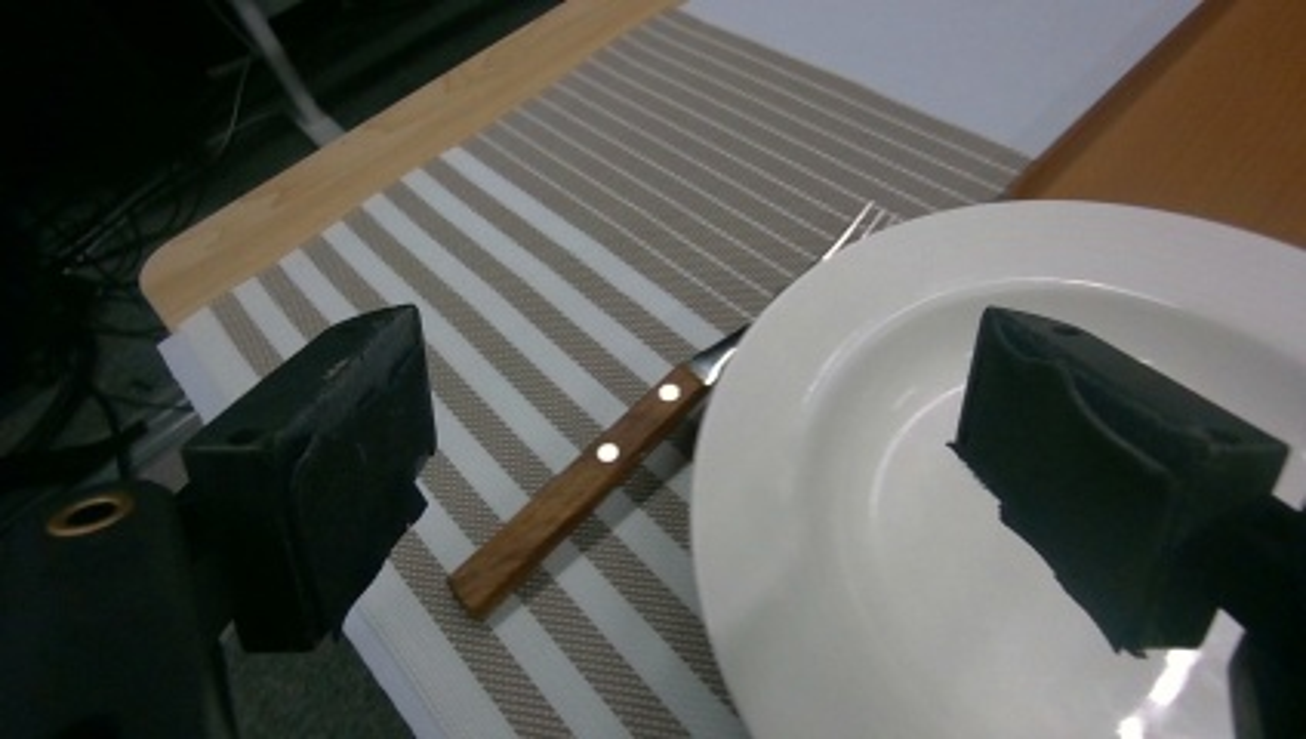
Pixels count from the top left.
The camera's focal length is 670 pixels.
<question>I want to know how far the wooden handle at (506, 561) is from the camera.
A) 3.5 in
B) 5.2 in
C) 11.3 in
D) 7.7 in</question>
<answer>D</answer>
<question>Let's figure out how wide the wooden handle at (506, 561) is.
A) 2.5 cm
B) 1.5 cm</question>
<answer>B</answer>
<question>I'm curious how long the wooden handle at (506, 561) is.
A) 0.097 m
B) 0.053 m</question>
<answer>A</answer>
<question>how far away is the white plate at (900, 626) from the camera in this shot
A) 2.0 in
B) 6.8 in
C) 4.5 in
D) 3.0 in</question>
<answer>B</answer>
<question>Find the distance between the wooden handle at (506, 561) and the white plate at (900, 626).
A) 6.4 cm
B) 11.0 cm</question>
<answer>B</answer>
